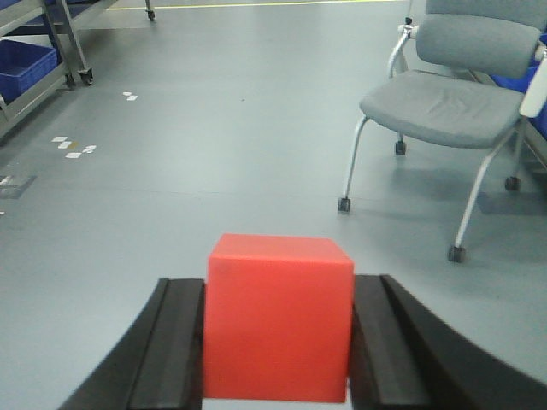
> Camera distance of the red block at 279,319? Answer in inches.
Close to 3.8 inches.
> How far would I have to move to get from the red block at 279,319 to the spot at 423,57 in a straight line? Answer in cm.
The distance is about 163.8 centimetres.
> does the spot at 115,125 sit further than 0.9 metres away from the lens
yes
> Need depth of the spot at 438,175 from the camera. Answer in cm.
Roughly 176.5 centimetres from the viewpoint.
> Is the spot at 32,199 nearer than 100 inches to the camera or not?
yes
